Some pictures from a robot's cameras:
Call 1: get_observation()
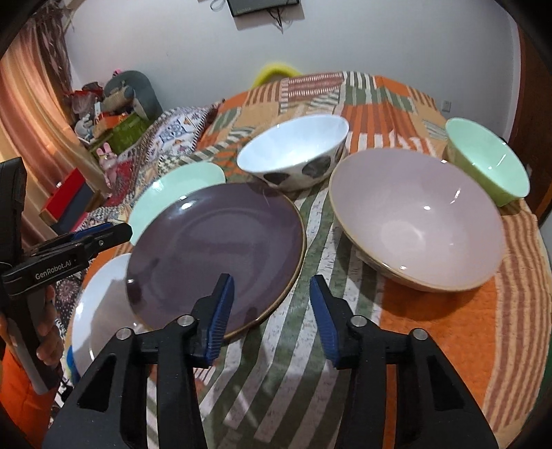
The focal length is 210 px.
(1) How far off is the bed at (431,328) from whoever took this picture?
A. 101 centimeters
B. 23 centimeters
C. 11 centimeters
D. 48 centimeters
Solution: C
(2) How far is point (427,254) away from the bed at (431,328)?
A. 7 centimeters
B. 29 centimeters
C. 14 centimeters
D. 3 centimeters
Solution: A
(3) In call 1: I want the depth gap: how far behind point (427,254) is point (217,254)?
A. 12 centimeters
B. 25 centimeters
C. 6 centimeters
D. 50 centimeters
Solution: C
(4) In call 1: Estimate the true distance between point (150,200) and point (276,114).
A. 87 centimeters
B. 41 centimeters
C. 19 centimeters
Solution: B
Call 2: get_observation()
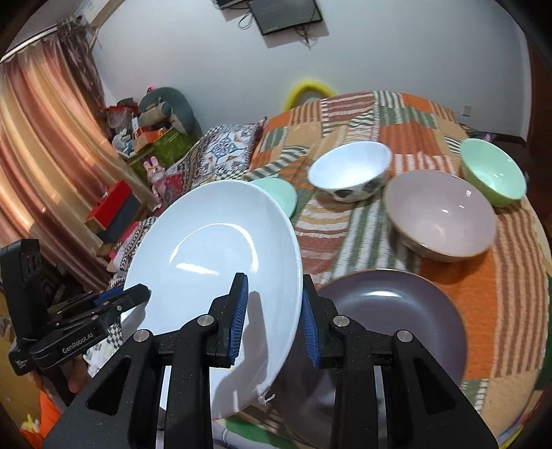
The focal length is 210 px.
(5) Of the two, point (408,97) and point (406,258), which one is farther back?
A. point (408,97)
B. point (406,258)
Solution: A
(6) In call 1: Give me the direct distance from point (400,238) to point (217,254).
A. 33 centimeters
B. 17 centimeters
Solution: B
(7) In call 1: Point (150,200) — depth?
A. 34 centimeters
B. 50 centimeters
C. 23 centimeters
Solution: A
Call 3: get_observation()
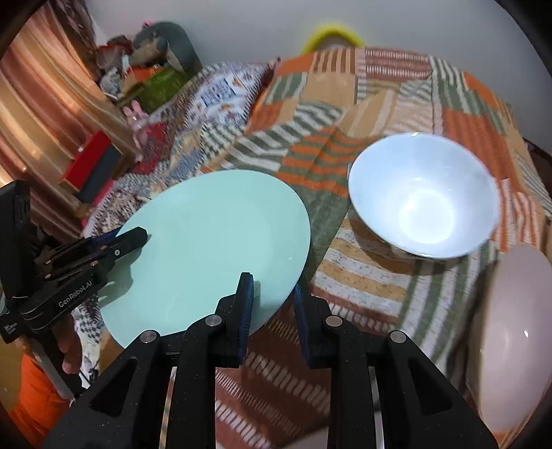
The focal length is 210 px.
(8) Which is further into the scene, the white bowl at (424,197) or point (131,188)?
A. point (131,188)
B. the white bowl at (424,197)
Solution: A
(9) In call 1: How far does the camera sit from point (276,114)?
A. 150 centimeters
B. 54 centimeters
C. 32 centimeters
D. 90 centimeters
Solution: B
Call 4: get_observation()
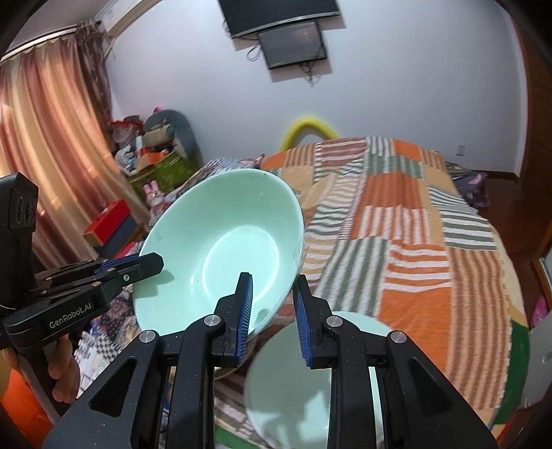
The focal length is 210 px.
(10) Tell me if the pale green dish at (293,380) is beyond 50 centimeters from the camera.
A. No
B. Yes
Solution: A
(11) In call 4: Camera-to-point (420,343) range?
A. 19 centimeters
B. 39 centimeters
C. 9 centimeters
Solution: A
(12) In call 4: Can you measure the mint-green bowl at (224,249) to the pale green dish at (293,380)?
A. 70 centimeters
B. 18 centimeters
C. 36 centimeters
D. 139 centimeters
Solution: B
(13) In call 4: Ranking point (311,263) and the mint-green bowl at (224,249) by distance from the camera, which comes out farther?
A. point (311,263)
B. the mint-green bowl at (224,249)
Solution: A
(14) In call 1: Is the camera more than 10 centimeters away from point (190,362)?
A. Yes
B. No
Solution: B
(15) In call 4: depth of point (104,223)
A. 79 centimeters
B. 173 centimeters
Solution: A
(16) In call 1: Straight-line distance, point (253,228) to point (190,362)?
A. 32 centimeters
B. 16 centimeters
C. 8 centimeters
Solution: B
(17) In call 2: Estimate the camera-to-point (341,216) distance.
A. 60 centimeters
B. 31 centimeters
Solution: B
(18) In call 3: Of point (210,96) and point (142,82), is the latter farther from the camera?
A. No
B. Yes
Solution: B
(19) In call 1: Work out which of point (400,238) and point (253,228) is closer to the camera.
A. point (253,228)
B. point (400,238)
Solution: B
